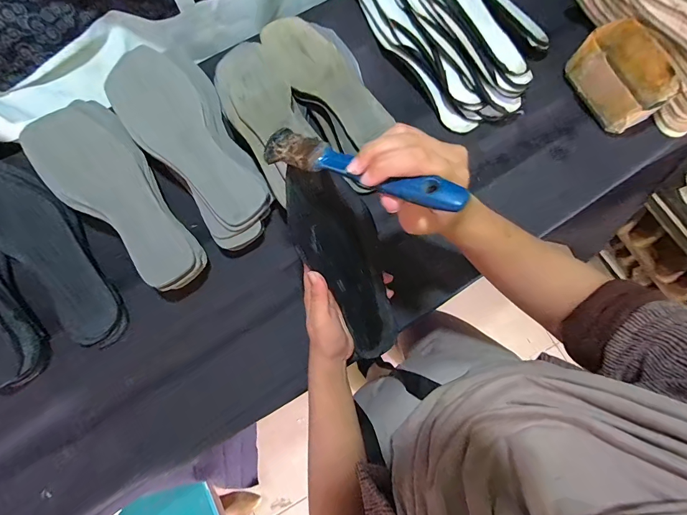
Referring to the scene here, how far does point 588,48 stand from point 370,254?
408 mm

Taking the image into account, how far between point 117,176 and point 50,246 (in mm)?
119

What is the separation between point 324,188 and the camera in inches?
12.36

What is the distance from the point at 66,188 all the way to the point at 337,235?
1.091 feet

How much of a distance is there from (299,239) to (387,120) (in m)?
0.207

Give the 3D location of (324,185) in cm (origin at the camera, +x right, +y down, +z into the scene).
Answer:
(-1.7, -6.4, 31.3)

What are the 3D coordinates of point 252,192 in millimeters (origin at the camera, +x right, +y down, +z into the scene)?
(-107, -77, 412)

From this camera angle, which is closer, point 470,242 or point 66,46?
point 470,242

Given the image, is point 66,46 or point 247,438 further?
point 247,438

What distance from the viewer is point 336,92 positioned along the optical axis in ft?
1.514

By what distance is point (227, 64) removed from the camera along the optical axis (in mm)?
448

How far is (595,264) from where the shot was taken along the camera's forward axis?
1.313m

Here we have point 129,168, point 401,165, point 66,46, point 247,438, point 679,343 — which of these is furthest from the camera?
point 247,438

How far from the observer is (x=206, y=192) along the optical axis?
41.0 centimetres

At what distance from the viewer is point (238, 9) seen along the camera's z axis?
2.136 ft

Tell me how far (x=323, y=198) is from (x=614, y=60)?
49.1 centimetres

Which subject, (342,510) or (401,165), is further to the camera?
(342,510)

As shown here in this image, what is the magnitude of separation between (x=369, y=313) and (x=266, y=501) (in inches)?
43.59

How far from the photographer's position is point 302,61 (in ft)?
1.556

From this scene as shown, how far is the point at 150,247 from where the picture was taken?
0.396 m

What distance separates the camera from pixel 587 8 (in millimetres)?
515

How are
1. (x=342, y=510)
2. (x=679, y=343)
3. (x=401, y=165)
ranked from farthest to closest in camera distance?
1. (x=342, y=510)
2. (x=679, y=343)
3. (x=401, y=165)

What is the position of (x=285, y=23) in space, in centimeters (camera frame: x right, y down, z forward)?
(-7.7, -31.3, 46.7)
